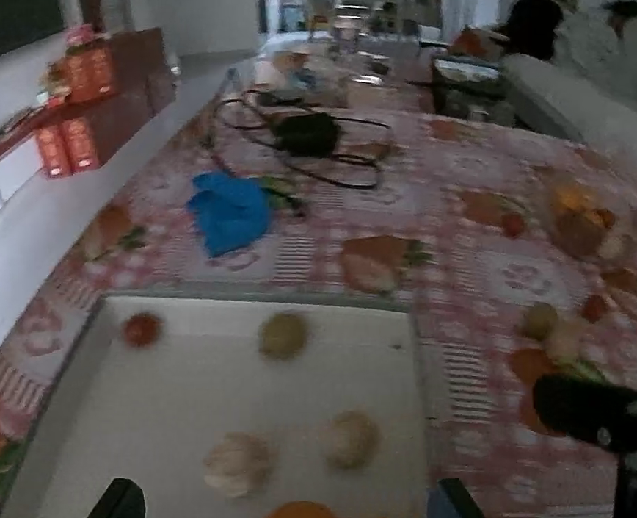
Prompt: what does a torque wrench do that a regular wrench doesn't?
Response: It lets you tighten a fastener to a specific set torque.

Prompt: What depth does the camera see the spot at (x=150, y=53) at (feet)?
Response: Approx. 8.1 feet.

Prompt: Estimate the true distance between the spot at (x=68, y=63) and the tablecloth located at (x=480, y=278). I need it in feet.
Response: Approx. 8.1 feet.

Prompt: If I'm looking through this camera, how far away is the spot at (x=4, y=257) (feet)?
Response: Approx. 4.5 feet.

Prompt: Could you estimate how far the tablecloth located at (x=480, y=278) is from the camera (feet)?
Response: Approx. 1.2 feet.

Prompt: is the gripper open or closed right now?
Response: It's open, with the two dark fingertips well apart at the bottom edge.

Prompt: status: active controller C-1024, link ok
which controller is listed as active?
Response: C-1024

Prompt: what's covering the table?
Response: A red and white patterned tablecloth

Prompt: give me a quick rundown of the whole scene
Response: A light, shallow tray with several roundish items sits on a table with a patterned cloth. Behind it are a crumpled blue item and a dark coiled cable. The room is dim and the image is a bit blurry, with red boxes on the left and a pale sofa-like seat at the back right.

